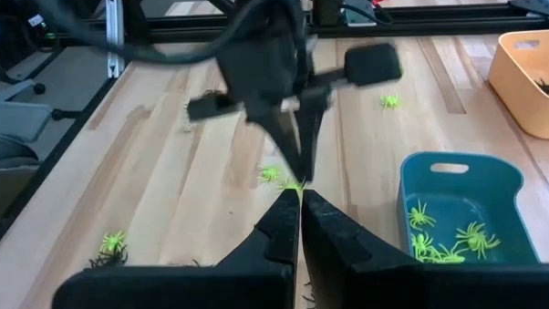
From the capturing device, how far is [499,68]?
38.3 centimetres

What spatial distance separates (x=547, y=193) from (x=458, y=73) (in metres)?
0.21

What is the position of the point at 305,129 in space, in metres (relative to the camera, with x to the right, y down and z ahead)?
(0.027, -0.021, 0.255)

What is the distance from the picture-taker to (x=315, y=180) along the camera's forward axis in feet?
1.11

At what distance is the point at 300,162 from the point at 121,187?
0.23 meters

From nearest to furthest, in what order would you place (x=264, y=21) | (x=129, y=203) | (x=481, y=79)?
(x=264, y=21) < (x=129, y=203) < (x=481, y=79)

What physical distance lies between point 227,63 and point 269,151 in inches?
7.35

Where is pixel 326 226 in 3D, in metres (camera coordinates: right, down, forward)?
(0.013, 0.018, 0.076)

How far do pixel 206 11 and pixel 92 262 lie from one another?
55.5 centimetres

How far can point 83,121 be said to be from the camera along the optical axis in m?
0.44

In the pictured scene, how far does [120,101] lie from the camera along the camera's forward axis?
46.8 cm

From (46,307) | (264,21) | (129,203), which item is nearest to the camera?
(264,21)

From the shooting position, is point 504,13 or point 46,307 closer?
point 46,307

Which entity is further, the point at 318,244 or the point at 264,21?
the point at 264,21

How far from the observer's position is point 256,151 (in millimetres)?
374

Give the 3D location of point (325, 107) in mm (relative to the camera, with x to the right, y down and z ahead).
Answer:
(42, -39, 246)

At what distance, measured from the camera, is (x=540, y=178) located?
0.31 m

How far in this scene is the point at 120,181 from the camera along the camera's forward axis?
361 millimetres

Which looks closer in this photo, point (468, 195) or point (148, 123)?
point (468, 195)

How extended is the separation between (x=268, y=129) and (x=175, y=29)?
0.44m

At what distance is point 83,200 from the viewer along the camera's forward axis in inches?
13.65

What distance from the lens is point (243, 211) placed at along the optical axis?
1.051 feet

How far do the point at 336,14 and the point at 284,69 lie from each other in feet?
1.26
